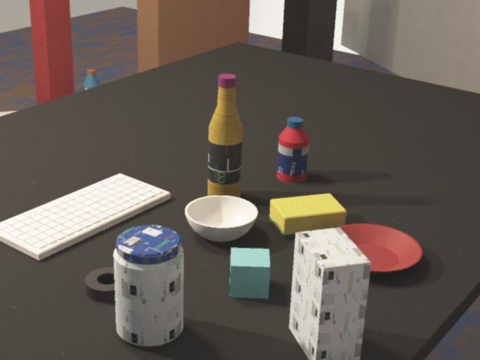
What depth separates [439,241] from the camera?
1.348 m

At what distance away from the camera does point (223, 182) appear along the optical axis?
1.429m

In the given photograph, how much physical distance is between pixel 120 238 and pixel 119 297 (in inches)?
3.01

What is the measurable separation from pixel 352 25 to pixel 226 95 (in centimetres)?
484.0

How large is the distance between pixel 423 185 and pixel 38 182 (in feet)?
2.410

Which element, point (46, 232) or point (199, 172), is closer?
point (46, 232)

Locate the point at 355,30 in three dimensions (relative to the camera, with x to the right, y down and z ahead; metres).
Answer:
(0.860, -1.117, 5.999)

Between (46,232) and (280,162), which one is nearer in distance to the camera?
(46,232)

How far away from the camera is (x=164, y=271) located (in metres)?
1.005

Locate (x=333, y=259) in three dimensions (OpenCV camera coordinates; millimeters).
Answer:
(114, 96, 978)

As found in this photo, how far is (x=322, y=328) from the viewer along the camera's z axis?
0.994 metres

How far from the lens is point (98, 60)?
5604 millimetres

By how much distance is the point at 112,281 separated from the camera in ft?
3.890

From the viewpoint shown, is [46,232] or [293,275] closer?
[293,275]

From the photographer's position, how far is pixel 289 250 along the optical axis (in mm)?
1299

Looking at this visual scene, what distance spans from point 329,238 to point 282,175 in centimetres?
52.9

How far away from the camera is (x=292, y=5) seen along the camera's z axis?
4234mm
